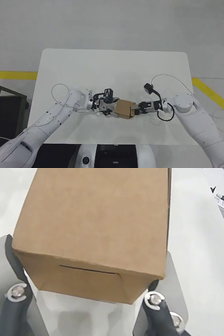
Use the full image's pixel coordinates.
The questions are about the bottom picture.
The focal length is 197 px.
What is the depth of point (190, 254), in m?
0.218
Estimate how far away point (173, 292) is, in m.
0.094
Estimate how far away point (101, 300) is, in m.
0.165
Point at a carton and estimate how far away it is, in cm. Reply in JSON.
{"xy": [95, 209], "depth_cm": 10.5}
